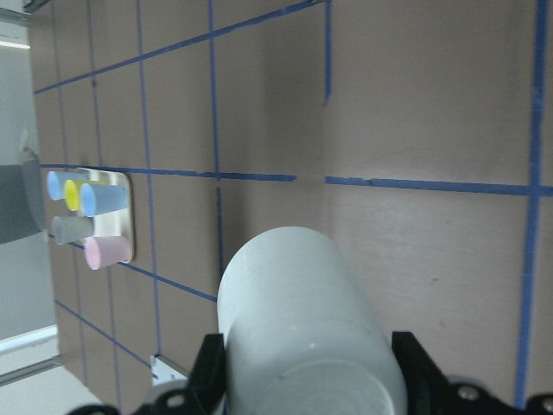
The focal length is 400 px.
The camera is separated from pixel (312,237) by 17.4 centimetres.
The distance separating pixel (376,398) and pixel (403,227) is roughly 38.7 centimetres.
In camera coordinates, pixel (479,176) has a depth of 42.0 centimetres.
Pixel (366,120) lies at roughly 50.2 centimetres from the camera.
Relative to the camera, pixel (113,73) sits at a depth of 94.1 centimetres.
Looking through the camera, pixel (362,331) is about 12.2 centimetres away.
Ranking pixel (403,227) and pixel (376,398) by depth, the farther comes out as pixel (403,227).
